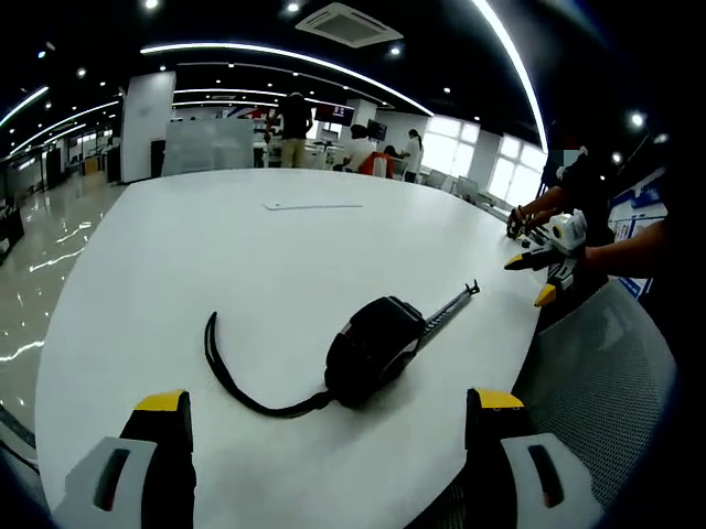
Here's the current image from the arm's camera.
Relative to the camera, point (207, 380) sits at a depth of 18 cm.
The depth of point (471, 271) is 46 cm.
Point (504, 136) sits 384 cm from the camera.
